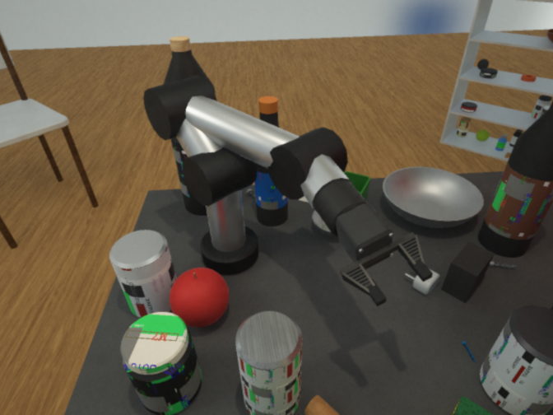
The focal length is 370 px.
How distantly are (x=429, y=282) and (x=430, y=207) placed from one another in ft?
0.72

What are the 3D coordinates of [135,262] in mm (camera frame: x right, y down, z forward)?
(-178, 69, 465)

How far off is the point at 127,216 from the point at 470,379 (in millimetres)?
1633

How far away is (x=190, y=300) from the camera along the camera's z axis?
47.2 cm

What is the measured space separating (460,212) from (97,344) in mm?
639

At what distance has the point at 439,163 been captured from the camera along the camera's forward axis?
2.10m

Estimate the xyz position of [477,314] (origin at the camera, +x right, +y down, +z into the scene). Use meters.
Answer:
(0.284, 0.152, 0.522)

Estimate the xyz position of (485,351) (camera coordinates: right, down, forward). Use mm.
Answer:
(269, 186, 477)

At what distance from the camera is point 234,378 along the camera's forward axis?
45.5cm

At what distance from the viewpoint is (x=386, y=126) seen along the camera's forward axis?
2.51 metres

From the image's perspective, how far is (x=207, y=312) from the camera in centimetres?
47.7

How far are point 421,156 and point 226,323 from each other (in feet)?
6.38

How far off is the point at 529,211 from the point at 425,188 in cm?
21.6

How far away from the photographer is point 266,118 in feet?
1.89

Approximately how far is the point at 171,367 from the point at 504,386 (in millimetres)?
357

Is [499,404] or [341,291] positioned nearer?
[499,404]

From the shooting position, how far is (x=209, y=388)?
0.45 meters

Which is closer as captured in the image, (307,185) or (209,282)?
(307,185)

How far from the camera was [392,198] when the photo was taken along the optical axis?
721 millimetres

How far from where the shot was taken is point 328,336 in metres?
0.50
